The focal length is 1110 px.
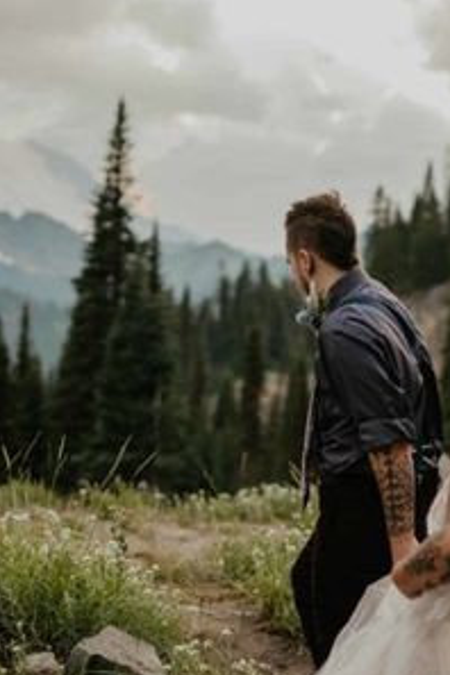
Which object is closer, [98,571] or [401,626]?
[401,626]

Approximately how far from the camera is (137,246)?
2060 inches

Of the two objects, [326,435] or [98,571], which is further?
[98,571]

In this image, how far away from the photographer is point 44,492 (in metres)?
12.2

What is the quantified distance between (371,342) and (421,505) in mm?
1132

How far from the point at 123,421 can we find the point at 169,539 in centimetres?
3203

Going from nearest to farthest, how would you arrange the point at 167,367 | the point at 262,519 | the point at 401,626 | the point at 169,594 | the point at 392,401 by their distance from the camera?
the point at 401,626
the point at 392,401
the point at 169,594
the point at 262,519
the point at 167,367

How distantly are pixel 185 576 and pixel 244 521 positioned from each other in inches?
145

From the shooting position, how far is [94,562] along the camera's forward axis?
7.69 metres

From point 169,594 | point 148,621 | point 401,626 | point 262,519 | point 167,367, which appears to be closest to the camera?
point 401,626

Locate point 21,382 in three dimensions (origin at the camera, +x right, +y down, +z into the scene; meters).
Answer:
(-12.39, 2.85, 67.90)

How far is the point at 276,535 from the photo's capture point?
434 inches

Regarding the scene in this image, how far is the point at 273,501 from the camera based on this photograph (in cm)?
1424

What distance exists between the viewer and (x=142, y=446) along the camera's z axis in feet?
138

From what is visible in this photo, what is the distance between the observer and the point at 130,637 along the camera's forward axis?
22.8ft

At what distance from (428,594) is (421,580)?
132mm

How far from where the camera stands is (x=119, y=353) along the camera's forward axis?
1730 inches

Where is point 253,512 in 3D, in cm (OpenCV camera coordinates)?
(36, 220, 1376)

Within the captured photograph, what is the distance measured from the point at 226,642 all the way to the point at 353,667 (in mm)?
3449

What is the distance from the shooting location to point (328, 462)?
5.91 m

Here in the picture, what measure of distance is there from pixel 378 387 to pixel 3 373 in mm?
60477

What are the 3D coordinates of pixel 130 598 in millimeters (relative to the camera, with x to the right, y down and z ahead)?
(-648, 1795, 7491)

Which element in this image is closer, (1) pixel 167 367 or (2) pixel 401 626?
(2) pixel 401 626
